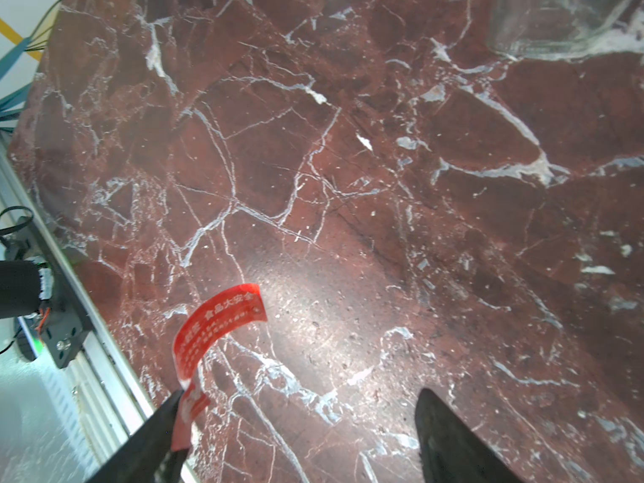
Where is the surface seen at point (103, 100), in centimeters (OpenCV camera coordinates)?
(-25.9, -15.4, 31.5)

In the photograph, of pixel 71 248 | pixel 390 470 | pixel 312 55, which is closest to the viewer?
pixel 390 470

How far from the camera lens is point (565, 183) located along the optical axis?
0.164m

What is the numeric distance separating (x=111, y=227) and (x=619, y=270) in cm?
41.3

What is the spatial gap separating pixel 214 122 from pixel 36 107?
338mm

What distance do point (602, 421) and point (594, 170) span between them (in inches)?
4.71

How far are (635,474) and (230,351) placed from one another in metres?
0.247

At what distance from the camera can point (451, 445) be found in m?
0.076

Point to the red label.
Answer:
[218, 330]

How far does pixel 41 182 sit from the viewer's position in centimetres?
35.9

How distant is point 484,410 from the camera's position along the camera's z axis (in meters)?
0.173

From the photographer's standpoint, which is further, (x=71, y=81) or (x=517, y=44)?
(x=71, y=81)

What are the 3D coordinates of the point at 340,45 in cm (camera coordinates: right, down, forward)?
(1.3, -13.5, 21.3)

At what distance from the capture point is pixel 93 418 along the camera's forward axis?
0.293 m

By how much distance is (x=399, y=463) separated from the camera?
0.188 meters

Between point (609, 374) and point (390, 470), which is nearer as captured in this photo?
point (609, 374)

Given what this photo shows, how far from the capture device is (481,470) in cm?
6.6

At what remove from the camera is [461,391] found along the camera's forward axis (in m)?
0.177
